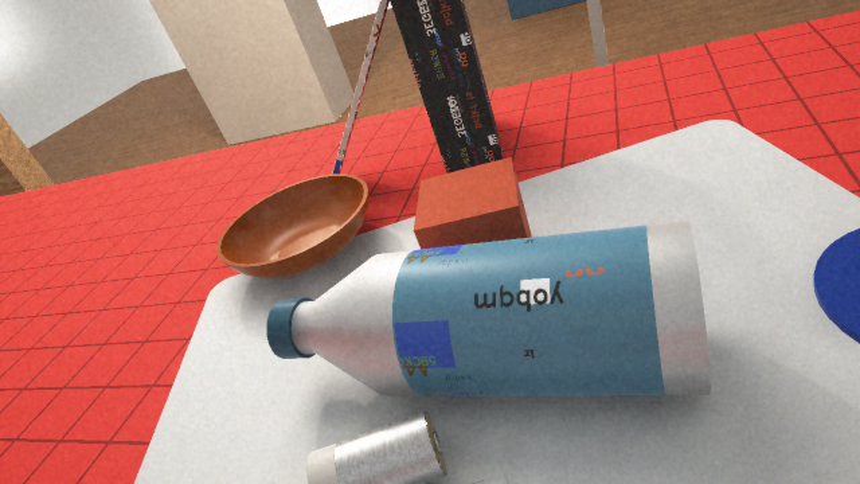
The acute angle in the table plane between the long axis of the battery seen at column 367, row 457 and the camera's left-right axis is 10 degrees.
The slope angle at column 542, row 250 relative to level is 2 degrees.
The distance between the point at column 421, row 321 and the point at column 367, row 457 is 5.5 cm.
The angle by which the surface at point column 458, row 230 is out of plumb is 0 degrees.
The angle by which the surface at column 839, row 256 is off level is 0 degrees.
